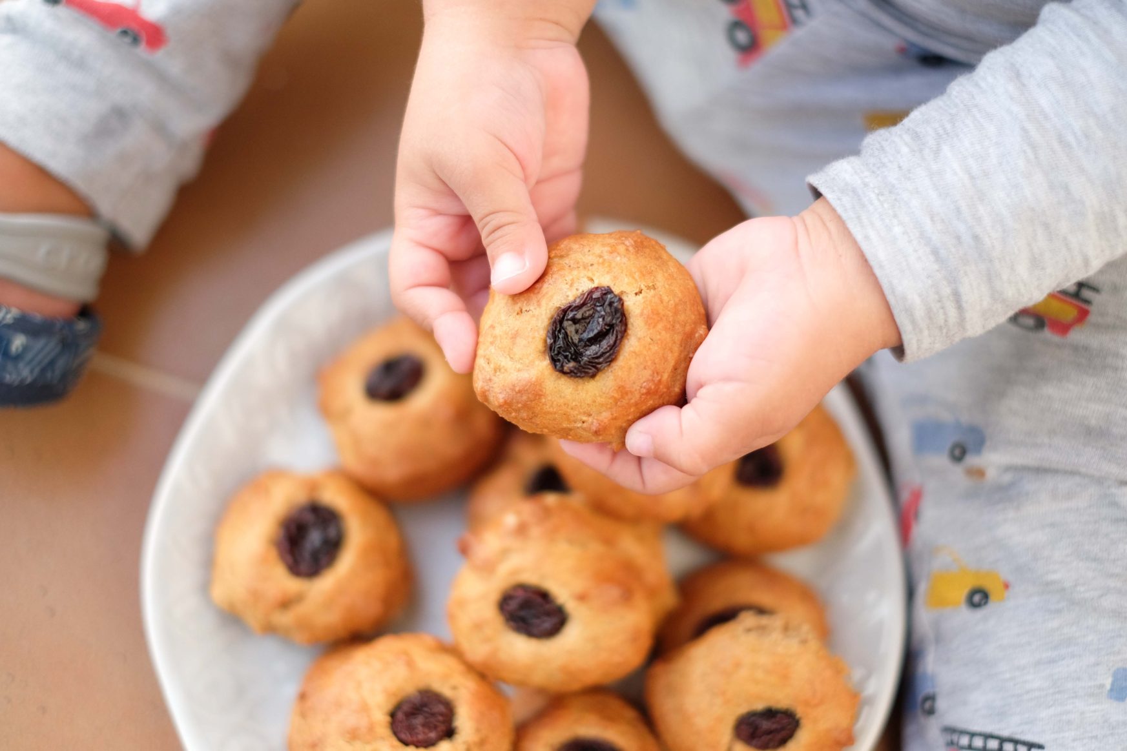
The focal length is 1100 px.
Q: How wide do my fingers need to spread to hold the muffin held in hands @ (591, 339)?
A: Approximately 2.1 inches
Q: To grasp the dark purple raisin @ (586, 333), what opening width is needed?
A: Approximately 0.6 inches
Q: Tell me the distance from the viewpoint to the muffin held in hands @ (591, 339).
A: Approximately 9.7 inches
